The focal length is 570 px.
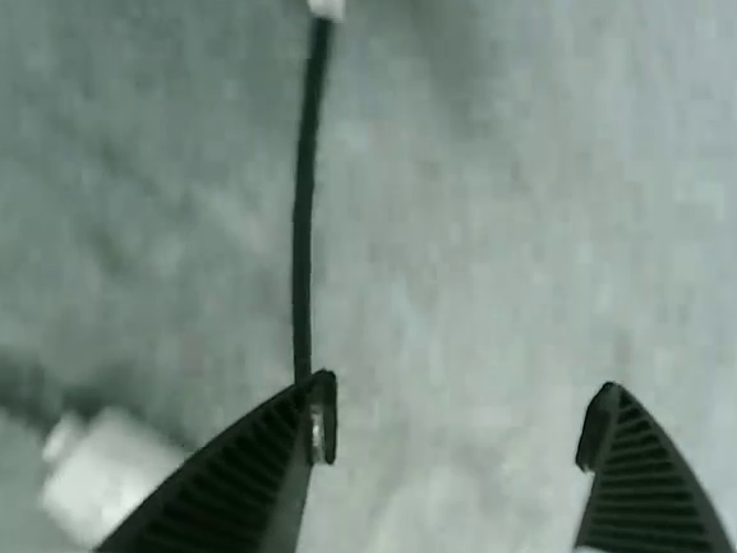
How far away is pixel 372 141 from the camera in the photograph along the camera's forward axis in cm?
17.4

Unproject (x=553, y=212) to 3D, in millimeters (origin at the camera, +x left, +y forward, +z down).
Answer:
(-59, 181, -20)

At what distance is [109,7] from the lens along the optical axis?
0.163 metres

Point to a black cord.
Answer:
(302, 207)

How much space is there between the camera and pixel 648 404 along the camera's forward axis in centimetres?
19.8

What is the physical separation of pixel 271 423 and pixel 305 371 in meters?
0.081

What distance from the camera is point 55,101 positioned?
0.168 m

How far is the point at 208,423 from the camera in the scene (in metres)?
0.193

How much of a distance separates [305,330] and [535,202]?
84 mm

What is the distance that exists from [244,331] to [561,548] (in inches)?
5.50

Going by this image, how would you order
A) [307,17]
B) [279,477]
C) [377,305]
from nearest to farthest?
[279,477] → [307,17] → [377,305]

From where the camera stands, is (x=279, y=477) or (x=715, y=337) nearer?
(x=279, y=477)

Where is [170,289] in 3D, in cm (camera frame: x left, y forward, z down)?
(6.2, 18.2, 0.4)

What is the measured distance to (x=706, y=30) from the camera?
0.170 meters

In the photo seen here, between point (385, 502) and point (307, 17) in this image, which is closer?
point (307, 17)

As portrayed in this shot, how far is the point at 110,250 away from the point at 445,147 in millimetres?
107

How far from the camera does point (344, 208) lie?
17.8 cm

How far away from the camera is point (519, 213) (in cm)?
18.1
